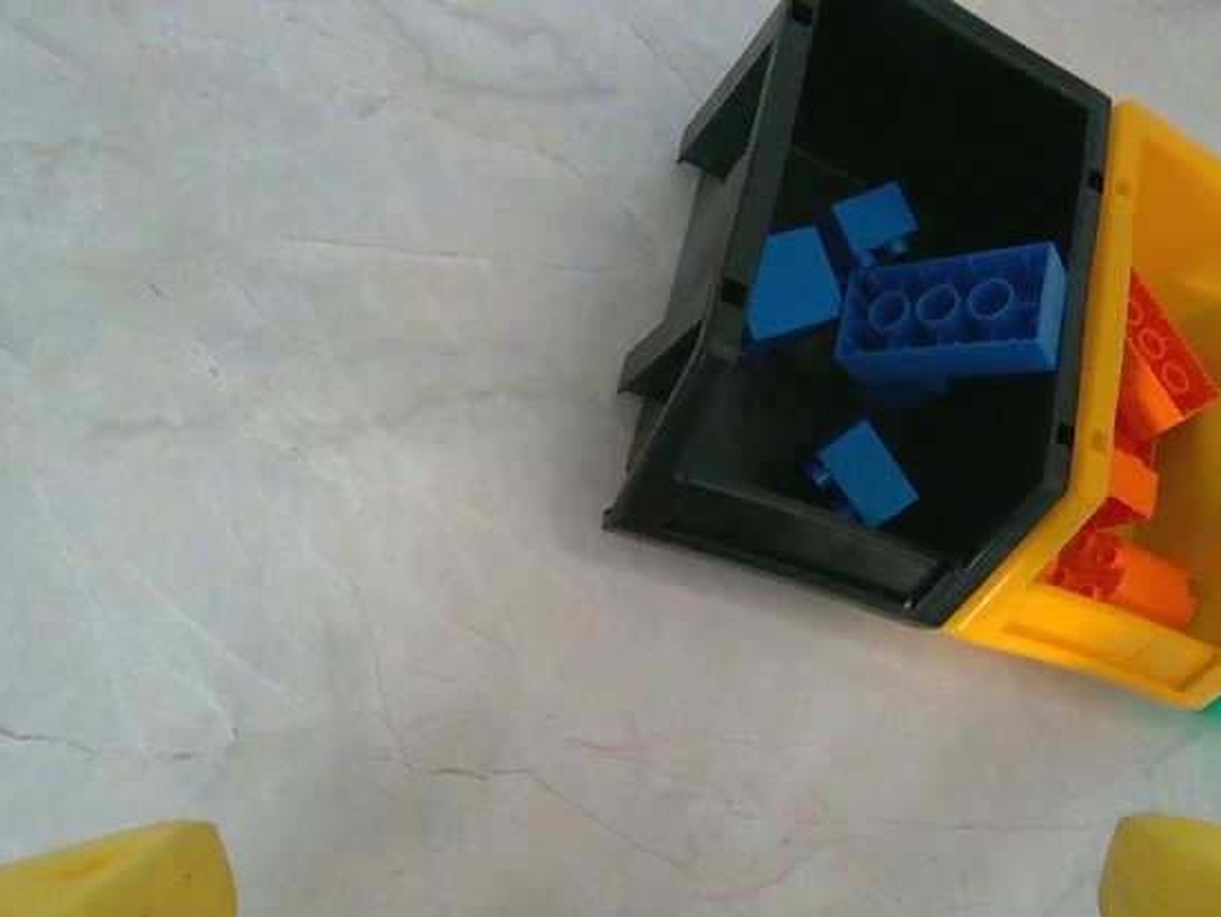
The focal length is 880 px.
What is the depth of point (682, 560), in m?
0.291
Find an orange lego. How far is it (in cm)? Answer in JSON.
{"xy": [1166, 387], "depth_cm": 33.2}
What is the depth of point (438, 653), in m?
0.258
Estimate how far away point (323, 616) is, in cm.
24.8
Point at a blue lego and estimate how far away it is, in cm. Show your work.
Pixel: (977, 311)
Edges: (841, 323), (1063, 305)
Apparent span = sqrt((1063 - 841)^2 + (323 - 305)^2) = 223 px
True span: about 6.7 cm
Depth = focal length * true span / apparent span = 880 * 6.7 / 223 = 26.4 cm
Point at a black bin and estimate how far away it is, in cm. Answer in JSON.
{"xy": [851, 98], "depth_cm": 30.0}
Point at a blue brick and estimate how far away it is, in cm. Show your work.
Pixel: (871, 227)
Edges: (826, 245), (911, 213)
Apparent span = sqrt((911 - 826)^2 + (245 - 213)^2) = 91 px
True span: about 3.3 cm
Depth = focal length * true span / apparent span = 880 * 3.3 / 91 = 31.9 cm
